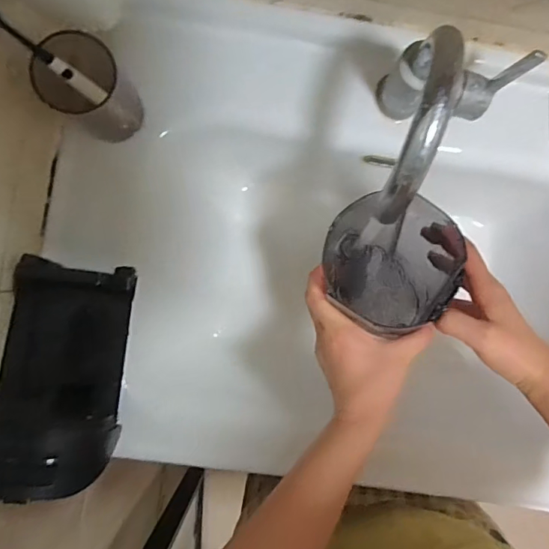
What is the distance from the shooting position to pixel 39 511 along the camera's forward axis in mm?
637

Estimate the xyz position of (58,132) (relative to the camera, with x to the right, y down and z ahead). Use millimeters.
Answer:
(-217, -145, 508)

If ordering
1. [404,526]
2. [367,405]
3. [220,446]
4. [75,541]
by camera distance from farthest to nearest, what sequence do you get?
[75,541], [220,446], [404,526], [367,405]

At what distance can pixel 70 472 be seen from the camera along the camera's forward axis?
1.428ft

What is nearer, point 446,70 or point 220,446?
point 446,70

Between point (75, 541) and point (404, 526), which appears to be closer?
point (404, 526)

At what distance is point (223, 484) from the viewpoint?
4.248 feet

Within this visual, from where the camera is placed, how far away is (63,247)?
528 millimetres

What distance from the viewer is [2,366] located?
0.475 metres

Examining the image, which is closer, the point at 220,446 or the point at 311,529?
the point at 311,529

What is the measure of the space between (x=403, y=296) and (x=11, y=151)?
429 millimetres

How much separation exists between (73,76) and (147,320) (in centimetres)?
26.5

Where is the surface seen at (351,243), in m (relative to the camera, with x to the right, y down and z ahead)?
(0.076, -0.030, 0.454)

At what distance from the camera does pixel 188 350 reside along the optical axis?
23.45 inches

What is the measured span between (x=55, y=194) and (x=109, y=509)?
64.4 cm

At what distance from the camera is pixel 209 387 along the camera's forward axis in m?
0.600

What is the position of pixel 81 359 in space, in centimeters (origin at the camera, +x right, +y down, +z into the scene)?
(-18.0, 8.0, 46.6)

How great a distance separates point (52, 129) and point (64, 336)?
20.8 centimetres

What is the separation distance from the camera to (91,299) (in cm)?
47.5

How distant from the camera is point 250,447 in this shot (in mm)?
596

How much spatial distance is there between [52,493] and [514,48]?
622 mm

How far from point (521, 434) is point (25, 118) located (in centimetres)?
59.4

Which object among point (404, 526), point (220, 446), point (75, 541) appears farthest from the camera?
point (75, 541)
